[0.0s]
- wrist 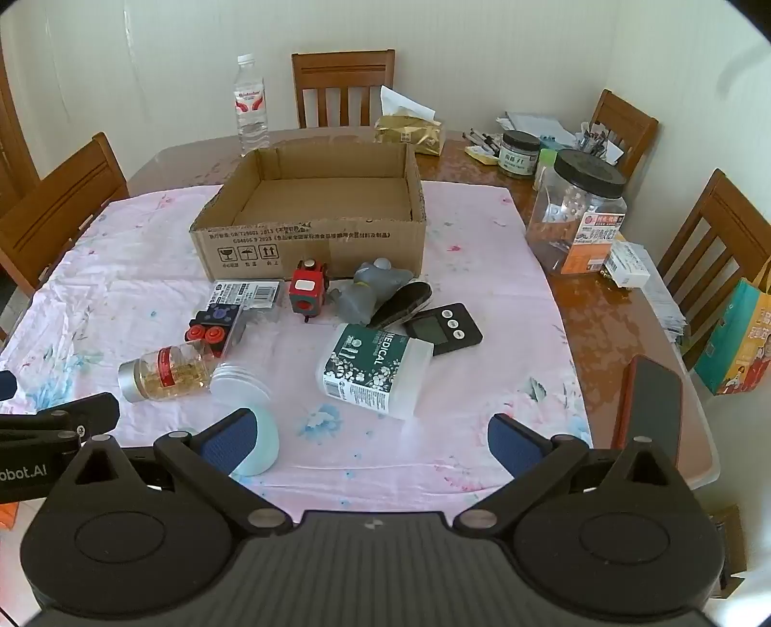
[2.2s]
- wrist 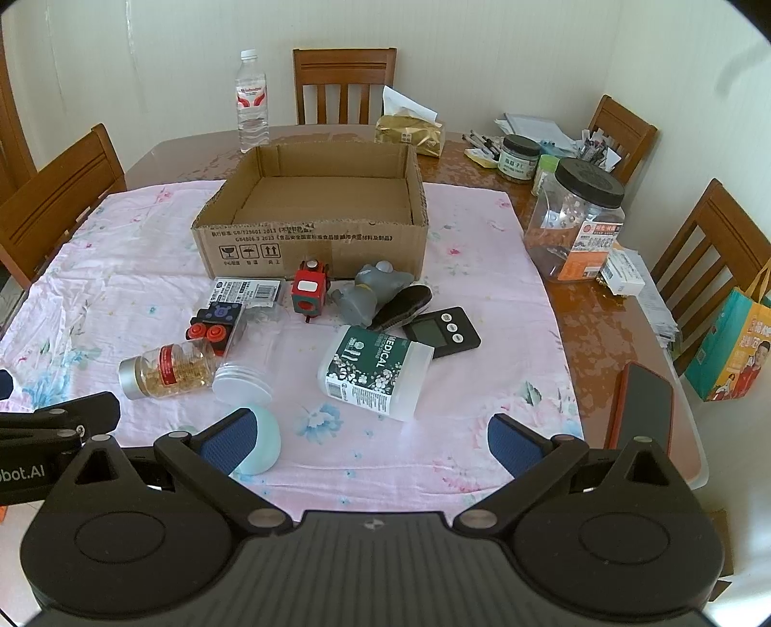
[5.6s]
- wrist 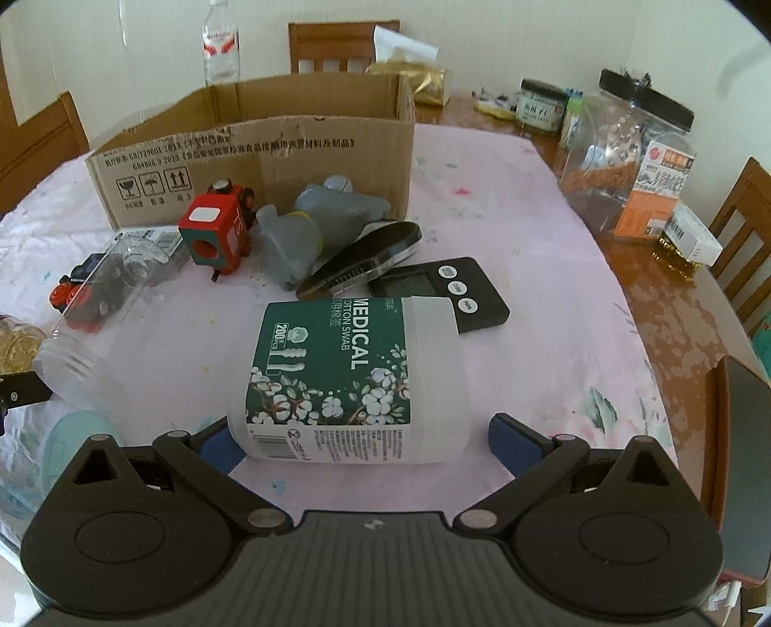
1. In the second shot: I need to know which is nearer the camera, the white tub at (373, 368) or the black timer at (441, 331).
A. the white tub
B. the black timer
A
